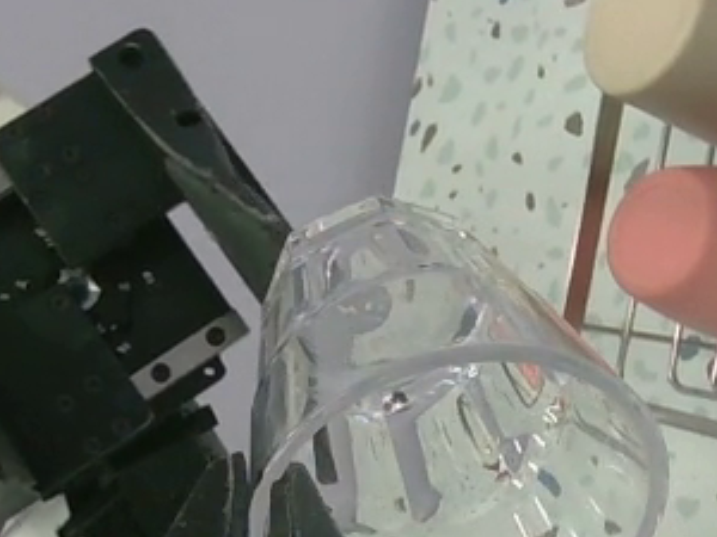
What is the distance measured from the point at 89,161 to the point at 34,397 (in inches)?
2.86

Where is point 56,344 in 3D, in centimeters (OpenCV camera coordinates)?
(-9.0, 2.3, 27.2)

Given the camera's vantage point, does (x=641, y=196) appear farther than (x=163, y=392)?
Yes

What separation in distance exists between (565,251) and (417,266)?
0.48 m

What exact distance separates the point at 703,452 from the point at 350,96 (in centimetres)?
45.3

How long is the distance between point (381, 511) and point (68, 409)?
0.14 metres

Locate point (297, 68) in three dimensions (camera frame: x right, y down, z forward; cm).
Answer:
(-5.3, -16.7, 81.0)

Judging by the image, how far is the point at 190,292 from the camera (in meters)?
0.30

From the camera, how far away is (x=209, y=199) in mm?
235

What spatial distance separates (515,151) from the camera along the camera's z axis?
2.258 ft

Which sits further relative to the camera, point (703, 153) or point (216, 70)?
point (216, 70)

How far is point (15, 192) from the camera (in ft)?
0.93

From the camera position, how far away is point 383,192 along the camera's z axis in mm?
860

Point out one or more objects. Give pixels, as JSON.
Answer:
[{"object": "clear cup", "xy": [467, 476]}]

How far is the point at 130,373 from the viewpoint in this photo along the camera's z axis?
28.3 centimetres

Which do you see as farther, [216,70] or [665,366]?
[216,70]

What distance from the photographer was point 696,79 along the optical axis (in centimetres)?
37.0

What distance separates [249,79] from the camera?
2.593 ft
